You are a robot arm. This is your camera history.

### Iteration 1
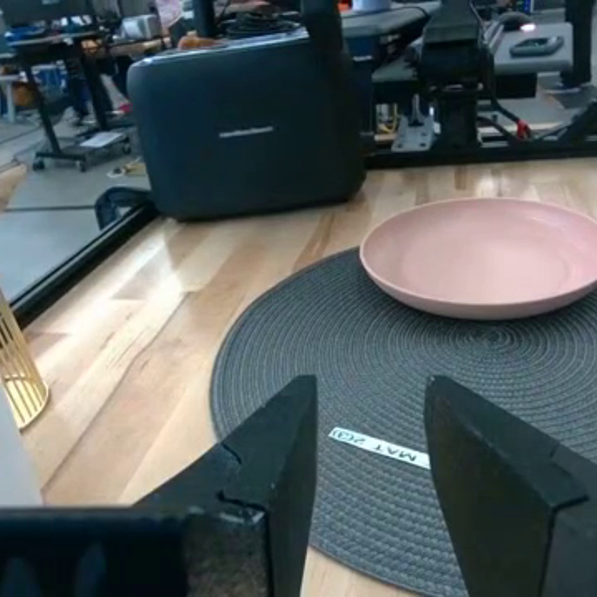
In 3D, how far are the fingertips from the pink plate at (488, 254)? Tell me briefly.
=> Looks like 0.371 metres.

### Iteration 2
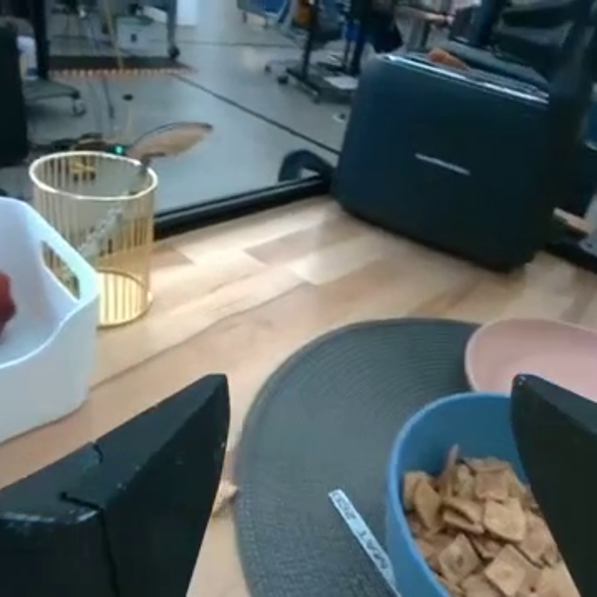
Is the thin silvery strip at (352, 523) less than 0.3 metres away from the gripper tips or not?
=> Yes.

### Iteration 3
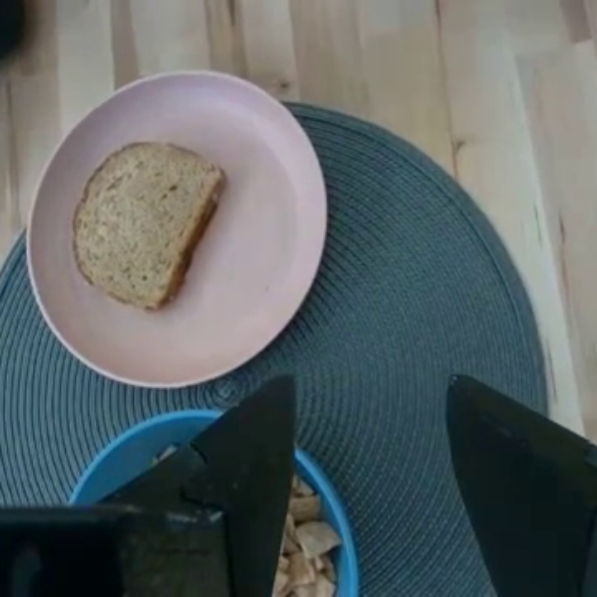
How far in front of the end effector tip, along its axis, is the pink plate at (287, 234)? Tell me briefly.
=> 0.225 metres ahead.

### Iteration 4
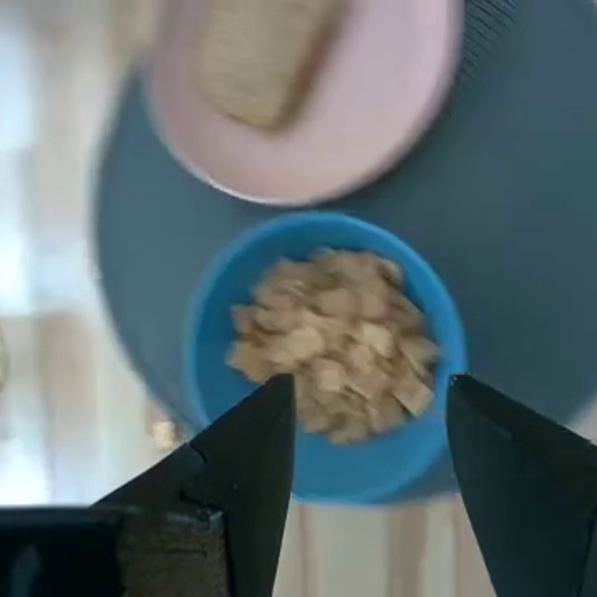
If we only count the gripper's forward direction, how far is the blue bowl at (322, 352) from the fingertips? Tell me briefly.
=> The blue bowl at (322, 352): 0.184 metres.

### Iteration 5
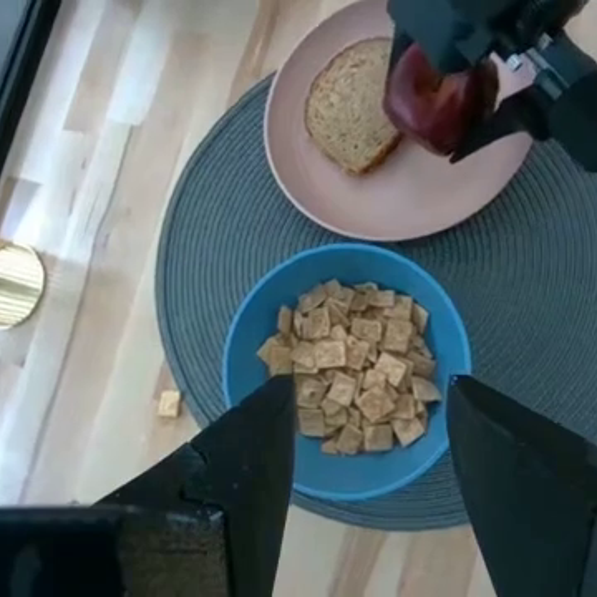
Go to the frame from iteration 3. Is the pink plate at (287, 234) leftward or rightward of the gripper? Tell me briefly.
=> Left for the pink plate at (287, 234).
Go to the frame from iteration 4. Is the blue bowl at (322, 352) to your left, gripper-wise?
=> Yes.
